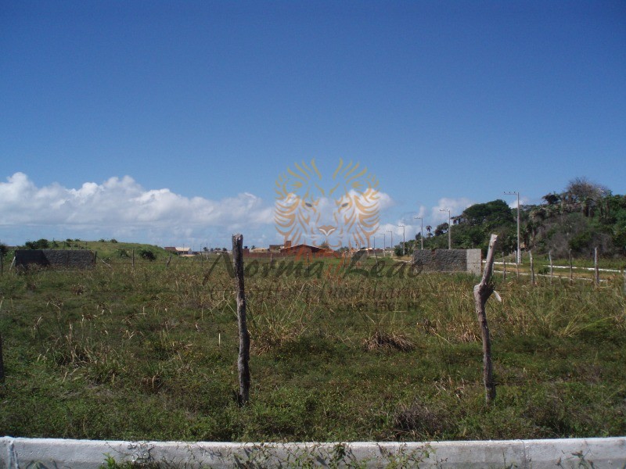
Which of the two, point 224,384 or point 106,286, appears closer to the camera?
point 224,384

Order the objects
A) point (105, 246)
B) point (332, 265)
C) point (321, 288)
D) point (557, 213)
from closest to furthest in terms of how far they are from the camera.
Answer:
point (321, 288), point (332, 265), point (105, 246), point (557, 213)

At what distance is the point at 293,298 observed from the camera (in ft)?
31.4

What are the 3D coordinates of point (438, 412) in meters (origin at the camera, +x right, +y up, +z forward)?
(1.01, -1.44, 3.90)

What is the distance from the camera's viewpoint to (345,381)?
520 centimetres

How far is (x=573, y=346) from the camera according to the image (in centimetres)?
645

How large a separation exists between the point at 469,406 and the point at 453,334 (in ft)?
9.75

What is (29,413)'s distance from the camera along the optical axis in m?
3.85

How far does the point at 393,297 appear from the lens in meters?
10.0

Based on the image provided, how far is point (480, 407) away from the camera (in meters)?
4.07

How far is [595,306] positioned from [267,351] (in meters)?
5.63

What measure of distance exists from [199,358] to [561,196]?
1963 inches

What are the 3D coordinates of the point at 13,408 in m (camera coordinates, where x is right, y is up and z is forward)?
(-2.42, -1.41, 3.91)

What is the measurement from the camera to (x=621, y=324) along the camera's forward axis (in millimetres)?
7195

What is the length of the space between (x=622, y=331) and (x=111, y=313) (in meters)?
8.08

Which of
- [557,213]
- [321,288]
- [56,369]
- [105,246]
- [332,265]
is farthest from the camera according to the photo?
[557,213]

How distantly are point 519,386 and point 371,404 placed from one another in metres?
1.66

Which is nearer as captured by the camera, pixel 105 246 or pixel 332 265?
pixel 332 265

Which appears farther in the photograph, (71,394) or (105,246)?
(105,246)

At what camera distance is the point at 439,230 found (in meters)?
60.9

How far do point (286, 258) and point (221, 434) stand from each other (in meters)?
12.7

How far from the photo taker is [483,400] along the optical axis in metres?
4.21

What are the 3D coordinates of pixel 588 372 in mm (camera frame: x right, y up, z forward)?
(3039, -1526, 5336)
